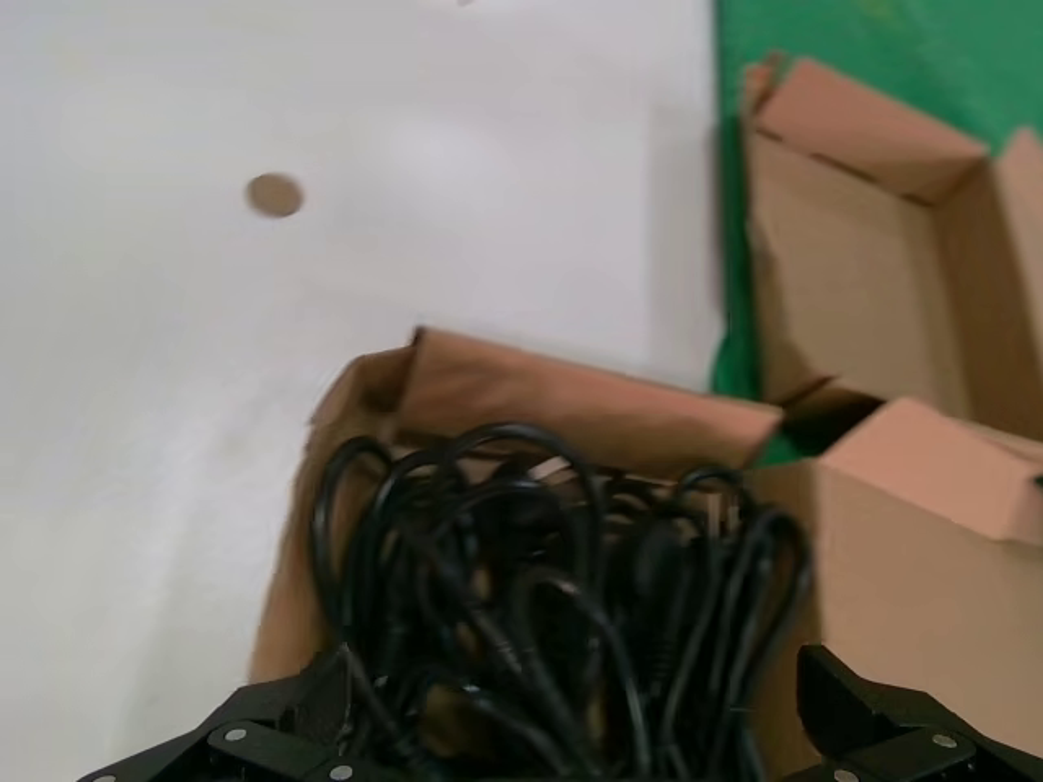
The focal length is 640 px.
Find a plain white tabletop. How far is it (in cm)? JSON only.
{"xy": [325, 245], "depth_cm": 31.8}
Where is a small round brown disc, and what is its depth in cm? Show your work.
Pixel: (274, 196)
Endpoints: (245, 196), (303, 196)
Apparent span = 303 − 245 = 58 px
Physical span ≈ 2.8 cm
Depth = focal length × physical span ÷ apparent span = 640 × 2.8 ÷ 58 = 30.9 cm
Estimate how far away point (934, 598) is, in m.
0.33
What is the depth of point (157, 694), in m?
0.23
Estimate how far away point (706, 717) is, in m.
0.25
